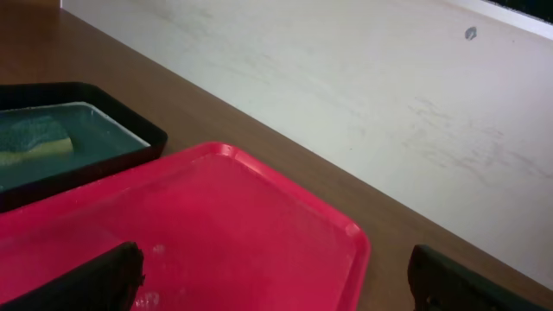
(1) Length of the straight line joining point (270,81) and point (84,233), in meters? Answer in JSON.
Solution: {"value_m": 0.488}
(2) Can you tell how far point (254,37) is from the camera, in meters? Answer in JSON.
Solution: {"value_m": 0.639}
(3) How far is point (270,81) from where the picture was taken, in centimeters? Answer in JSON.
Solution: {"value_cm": 65.2}
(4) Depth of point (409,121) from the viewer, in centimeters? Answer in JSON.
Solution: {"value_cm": 55.0}
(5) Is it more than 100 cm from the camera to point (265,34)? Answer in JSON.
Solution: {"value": false}
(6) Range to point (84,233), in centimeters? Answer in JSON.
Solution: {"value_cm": 26.7}
